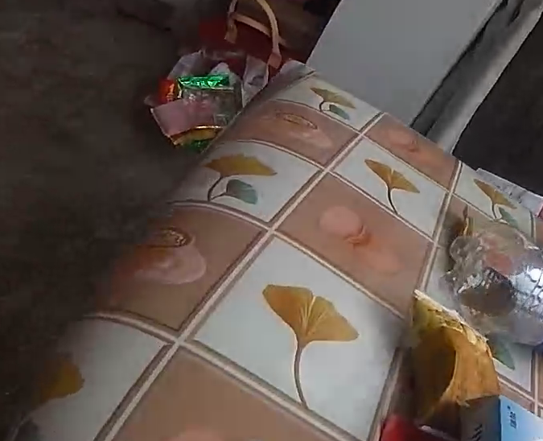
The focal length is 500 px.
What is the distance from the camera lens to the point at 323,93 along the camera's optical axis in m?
0.504

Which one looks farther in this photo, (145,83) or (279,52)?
(145,83)

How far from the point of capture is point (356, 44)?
3.523 feet

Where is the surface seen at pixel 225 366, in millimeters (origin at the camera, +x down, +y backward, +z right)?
(61, -206, -21)

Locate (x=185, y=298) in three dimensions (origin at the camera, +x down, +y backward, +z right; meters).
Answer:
(0.035, -0.230, -0.041)

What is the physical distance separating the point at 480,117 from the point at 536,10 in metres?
0.289

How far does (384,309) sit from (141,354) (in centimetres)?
14.1

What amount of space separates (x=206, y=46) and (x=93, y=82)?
1.088 feet

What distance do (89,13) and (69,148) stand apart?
3.054 ft

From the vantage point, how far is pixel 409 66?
1035mm

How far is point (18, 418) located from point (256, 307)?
124 mm

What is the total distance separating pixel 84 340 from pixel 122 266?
5.4 cm

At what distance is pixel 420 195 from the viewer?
405 millimetres

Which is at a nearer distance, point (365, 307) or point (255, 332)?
point (255, 332)

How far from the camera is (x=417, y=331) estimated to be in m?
0.251

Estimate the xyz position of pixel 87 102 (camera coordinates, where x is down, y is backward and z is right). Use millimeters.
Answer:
(-329, -1243, -498)

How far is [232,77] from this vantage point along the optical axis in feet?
3.990

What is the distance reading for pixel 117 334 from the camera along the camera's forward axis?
0.208m

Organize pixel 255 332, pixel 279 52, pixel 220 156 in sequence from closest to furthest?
pixel 255 332, pixel 220 156, pixel 279 52

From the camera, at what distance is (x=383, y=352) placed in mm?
248

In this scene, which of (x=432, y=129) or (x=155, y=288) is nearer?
(x=155, y=288)

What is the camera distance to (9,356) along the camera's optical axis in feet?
2.203

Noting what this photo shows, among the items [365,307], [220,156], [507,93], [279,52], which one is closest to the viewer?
[365,307]
